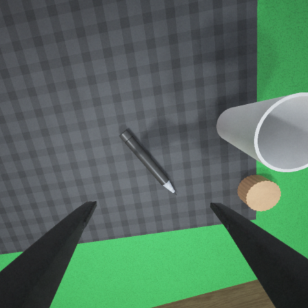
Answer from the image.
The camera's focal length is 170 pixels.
The off-center distance of the cup from the gripper centerline is 0.162 m right.
The gripper's remaining advance to be level with the marker is 0.119 m.
The side-to-side move that centers the gripper on the marker is 0.003 m left.
Along the gripper's pointing direction, the cup lies ahead of the fingertips by 0.074 m.
In the end effector frame, the vertical misalignment between the approach axis and the marker is 0.009 m up.
